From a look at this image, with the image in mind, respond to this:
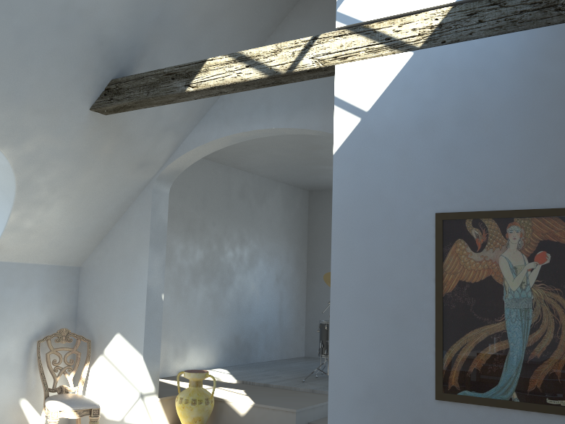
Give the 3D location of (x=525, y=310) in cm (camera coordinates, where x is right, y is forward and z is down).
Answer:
(128, 342, 52)

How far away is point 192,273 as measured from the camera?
873cm

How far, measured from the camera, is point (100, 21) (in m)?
4.85

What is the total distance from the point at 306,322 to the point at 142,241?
17.5 feet

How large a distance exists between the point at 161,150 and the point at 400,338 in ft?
11.6

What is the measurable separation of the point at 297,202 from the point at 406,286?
755cm

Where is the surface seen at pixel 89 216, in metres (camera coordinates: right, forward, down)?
(-1.98, 6.51, 0.05)

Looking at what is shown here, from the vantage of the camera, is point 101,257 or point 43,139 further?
point 101,257

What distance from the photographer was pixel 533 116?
11.6 feet

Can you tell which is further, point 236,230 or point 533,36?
point 236,230

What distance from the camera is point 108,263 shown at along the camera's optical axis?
6849mm

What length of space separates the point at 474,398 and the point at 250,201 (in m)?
6.81

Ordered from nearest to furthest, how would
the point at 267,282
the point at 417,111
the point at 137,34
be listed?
the point at 417,111 < the point at 137,34 < the point at 267,282

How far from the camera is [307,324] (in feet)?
37.2

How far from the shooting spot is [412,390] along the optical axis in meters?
3.68

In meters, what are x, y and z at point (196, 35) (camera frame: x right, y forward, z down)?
(-0.75, 5.54, -1.53)

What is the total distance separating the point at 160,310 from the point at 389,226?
353 centimetres

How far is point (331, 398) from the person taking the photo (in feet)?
12.9

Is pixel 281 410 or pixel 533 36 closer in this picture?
pixel 533 36

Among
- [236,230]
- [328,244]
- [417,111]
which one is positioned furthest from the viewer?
[328,244]

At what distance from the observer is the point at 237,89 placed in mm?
4788

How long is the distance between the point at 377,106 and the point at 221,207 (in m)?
5.59

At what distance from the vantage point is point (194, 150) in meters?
6.48
